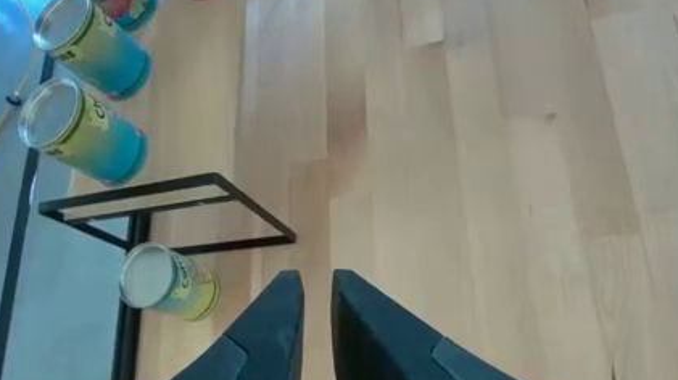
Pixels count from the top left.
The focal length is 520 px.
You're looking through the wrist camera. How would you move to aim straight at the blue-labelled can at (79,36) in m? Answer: Left by 0.18 m, up by 0.04 m.
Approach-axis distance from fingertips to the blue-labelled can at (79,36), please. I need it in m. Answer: ~0.41 m.
